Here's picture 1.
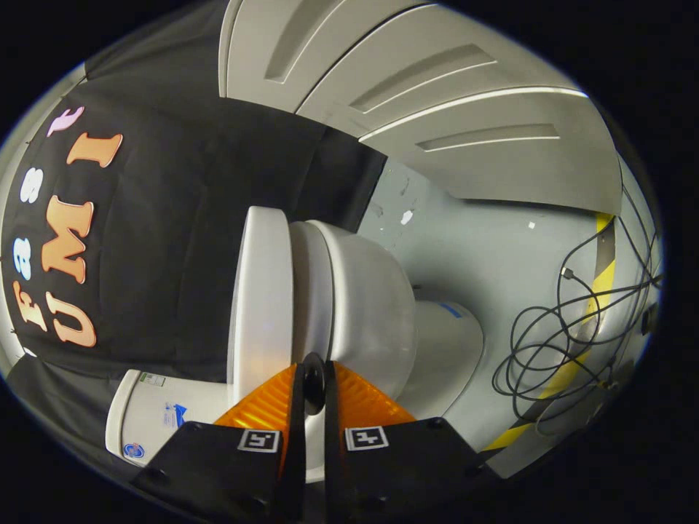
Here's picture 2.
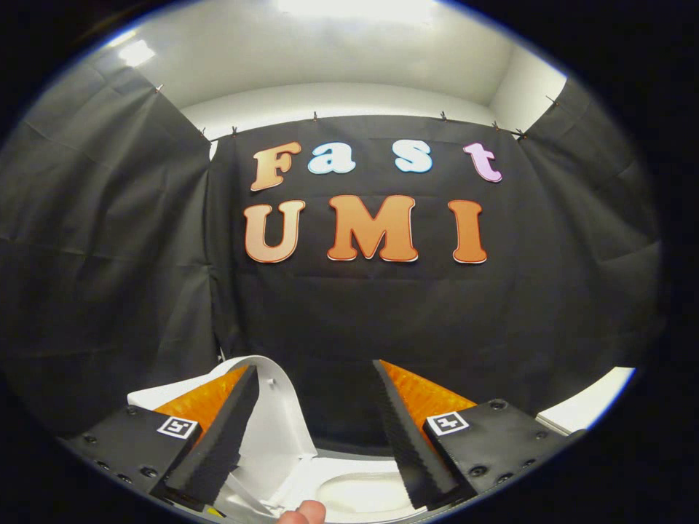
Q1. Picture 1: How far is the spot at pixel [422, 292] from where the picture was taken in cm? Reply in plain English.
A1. About 80.2 cm.

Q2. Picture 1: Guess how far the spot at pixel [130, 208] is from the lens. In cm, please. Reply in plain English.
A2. Approximately 61.4 cm.

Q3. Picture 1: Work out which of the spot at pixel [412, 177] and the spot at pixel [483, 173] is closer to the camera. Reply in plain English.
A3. That's the spot at pixel [483, 173].

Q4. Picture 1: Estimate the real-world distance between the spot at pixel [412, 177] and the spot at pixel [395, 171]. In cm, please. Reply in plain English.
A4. 11.9 cm or so.

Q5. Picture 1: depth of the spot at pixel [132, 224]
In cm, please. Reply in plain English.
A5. Estimated at 63.4 cm.

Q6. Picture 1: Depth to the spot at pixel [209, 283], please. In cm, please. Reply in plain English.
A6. Approximately 88.6 cm.

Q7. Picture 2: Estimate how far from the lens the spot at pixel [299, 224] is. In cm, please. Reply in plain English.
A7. Somewhere near 100.5 cm.

